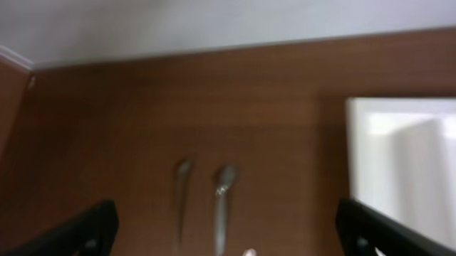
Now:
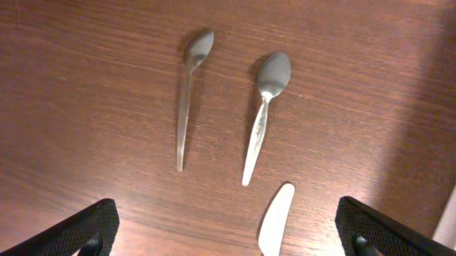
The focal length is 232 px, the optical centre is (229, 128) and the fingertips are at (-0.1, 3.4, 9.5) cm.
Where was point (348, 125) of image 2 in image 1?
[279, 204]
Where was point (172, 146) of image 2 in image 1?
[171, 230]
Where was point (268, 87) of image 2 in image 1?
[223, 185]
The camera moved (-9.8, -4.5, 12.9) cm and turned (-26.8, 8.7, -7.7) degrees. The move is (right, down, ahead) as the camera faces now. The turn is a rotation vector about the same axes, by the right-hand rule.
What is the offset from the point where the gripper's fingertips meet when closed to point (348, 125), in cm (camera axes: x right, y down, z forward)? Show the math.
Match in image 1: (279, 204)
Lens distortion: small
Corrected for the turn = (279, 204) rotated by (26.8, -8.7, 7.7) degrees = (238, 96)
Parallax in x = 238 - 348 = -110 px
Pixels from centre = 238 - 229 = 9 px
Depth = (focal length * move right - pixels from centre * move ahead) / parallax = (232 * (-9.8) - 9 * 12.9) / (-110) = (-2273.6 - 116.1) / (-110) = -2389.7 / (-110) = 21.7 cm
Right of the camera = (x - centre x) * depth / focal length = (348 - 229) * 21.7 / 232 = 11.1 cm
Down from the camera = (y - centre y) * depth / focal length = (125 - 128) * 21.7 / 232 = -0.3 cm
Offset = (right, down, depth) - fingertips = (11.1, -0.3, 21.7) - (-0.1, 3.4, 9.5) = (11.2, -3.7, 12.2) cm
If I closed now, would that point be between the fingertips? no
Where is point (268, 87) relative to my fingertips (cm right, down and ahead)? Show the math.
Match in image 1: (223, 185)
Lens distortion: small
Corrected for the turn = (223, 185) rotated by (26.8, -8.7, 7.7) degrees = (187, 71)
Parallax in x = 187 - 268 = -81 px
Pixels from centre = 187 - 229 = -42 px
Depth = (focal length * move right - pixels from centre * move ahead) / parallax = (232 * (-9.8) - (-42) * 12.9) / (-81) = (-2273.6 - (-541.8)) / (-81) = -1731.8 / (-81) = 21.4 cm
Right of the camera = (x - centre x) * depth / focal length = (268 - 229) * 21.4 / 232 = 3.6 cm
Down from the camera = (y - centre y) * depth / focal length = (87 - 128) * 21.4 / 232 = -3.8 cm
Offset = (right, down, depth) - fingertips = (3.6, -3.8, 21.4) - (-0.1, 3.4, 9.5) = (3.7, -7.2, 11.9) cm
If I closed now, would that point be between the fingertips? no
